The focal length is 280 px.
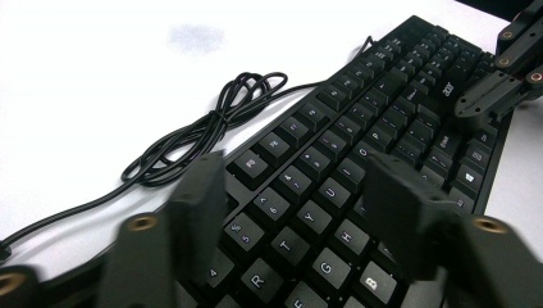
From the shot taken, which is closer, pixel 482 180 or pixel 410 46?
pixel 482 180

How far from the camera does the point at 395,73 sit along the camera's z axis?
0.739 ft

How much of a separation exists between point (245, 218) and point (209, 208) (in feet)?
0.16

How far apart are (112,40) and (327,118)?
0.19 meters

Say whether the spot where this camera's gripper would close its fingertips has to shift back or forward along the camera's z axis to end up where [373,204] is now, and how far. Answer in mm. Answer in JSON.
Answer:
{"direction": "back", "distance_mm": 19}

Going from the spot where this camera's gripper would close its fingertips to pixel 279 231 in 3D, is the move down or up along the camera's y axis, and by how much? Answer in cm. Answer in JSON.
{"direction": "down", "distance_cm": 2.9}

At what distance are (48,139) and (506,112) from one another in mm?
285

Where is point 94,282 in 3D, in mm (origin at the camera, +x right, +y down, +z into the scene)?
(-39, 28, 61)

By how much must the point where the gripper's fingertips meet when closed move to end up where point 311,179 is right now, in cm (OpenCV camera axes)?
(1.2, 0.6, 3.6)

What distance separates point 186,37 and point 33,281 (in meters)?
0.23

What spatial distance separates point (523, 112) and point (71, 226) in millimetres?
357

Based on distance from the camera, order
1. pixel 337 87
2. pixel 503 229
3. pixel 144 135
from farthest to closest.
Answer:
pixel 337 87
pixel 144 135
pixel 503 229

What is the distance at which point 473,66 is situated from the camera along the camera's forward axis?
0.26 m

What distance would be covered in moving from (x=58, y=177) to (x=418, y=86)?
250 mm

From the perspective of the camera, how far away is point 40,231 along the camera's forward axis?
127mm

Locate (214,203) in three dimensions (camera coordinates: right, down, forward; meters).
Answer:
(-0.017, 0.015, 0.085)

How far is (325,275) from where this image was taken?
0.387 feet

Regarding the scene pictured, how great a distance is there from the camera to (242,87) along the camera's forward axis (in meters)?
0.21

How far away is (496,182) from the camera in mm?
195

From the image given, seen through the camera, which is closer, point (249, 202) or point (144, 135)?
point (249, 202)

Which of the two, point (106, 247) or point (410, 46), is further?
point (410, 46)

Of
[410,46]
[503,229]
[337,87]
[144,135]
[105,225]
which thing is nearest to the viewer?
[503,229]

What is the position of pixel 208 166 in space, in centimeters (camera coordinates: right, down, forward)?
(-2.1, 0.4, 9.2)

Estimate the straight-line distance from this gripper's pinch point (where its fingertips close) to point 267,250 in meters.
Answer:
0.04

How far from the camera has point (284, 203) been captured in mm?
134

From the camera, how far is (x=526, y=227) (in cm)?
17.5

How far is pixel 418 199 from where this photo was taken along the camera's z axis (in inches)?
2.76
